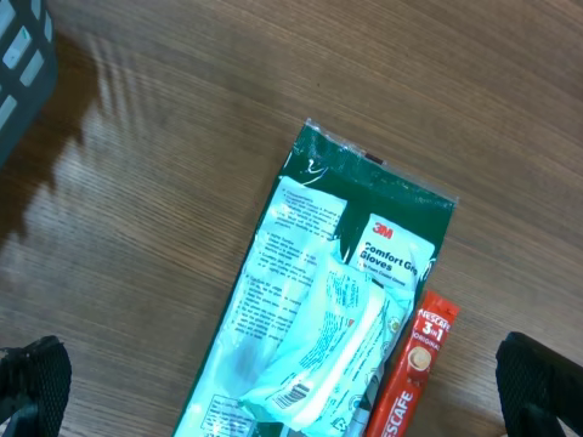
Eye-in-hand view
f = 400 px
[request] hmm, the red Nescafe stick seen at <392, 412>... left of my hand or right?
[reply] Right for the red Nescafe stick seen at <392, 412>.
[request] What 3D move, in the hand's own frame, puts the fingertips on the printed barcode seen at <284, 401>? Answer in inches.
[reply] Using the gripper's own axes, the move from the fingertips to the printed barcode seen at <284, 401> is 0.2 inches to the left, 5.3 inches down and 3.8 inches forward.
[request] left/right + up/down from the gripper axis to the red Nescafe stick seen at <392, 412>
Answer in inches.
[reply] The gripper should go 2.9 inches to the right and 7.0 inches down.
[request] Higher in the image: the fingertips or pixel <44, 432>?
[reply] The fingertips are higher in the image.
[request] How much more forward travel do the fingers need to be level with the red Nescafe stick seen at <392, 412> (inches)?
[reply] Approx. 4.8 inches.
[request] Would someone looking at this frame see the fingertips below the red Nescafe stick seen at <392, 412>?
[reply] No.
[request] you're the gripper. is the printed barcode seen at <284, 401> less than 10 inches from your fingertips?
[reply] Yes.
